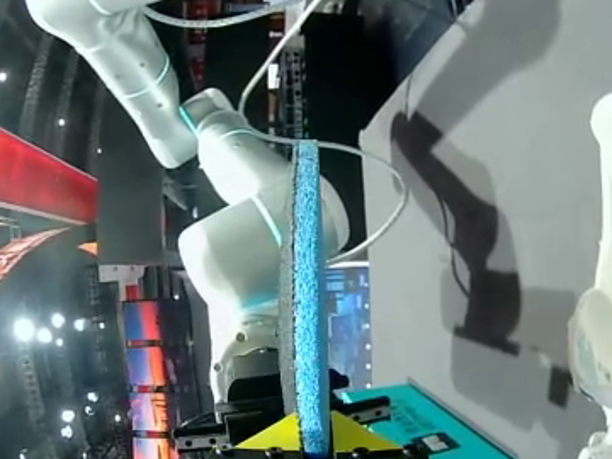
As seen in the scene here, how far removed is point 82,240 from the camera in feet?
17.614

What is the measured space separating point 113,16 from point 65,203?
5.153 m

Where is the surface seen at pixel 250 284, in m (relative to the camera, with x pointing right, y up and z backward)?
(-0.056, -0.055, -0.358)

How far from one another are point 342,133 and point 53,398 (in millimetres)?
5469

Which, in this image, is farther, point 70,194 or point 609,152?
point 70,194

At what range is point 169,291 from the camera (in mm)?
5839

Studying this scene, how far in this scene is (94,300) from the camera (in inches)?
219.09

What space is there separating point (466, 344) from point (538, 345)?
0.155m

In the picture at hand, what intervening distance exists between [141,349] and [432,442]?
20.553 feet

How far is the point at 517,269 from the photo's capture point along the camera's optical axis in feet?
1.178

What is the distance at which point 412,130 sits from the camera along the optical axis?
64.5cm

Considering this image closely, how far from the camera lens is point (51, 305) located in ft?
14.940

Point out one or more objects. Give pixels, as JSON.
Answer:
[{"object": "insole", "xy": [301, 267]}]

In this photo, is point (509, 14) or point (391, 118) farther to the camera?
point (391, 118)

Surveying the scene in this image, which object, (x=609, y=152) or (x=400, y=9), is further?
(x=400, y=9)

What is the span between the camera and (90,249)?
548.3cm

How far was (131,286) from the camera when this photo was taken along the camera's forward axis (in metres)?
5.746

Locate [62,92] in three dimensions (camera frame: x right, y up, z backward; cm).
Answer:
(-398.9, 239.2, -460.6)
